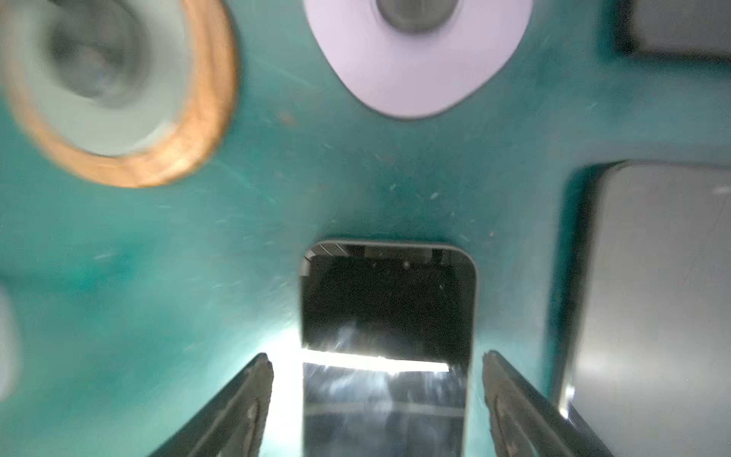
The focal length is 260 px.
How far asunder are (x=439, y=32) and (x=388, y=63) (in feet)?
0.074

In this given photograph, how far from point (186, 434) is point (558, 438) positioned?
9.0 centimetres

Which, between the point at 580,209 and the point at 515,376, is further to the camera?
the point at 580,209

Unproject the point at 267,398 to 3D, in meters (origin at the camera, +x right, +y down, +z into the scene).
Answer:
(-0.037, 0.060, 0.096)

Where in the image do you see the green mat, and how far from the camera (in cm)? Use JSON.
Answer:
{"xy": [158, 277], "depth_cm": 11.9}

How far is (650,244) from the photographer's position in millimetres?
106

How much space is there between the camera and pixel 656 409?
4.48 inches

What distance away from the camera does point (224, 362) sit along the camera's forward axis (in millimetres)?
122

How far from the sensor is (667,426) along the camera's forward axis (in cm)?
11.4

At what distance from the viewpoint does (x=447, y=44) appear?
102 mm

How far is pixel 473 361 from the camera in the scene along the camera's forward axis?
0.116 m

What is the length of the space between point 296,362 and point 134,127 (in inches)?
4.71

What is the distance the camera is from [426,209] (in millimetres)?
110

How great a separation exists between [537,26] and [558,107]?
0.030 m

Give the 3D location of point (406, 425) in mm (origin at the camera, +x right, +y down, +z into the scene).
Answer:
(19, 87, 120)

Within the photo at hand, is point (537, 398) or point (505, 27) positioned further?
point (505, 27)

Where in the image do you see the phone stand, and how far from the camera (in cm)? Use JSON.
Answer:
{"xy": [415, 67], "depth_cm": 10.3}

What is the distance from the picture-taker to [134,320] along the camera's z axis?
0.122 meters
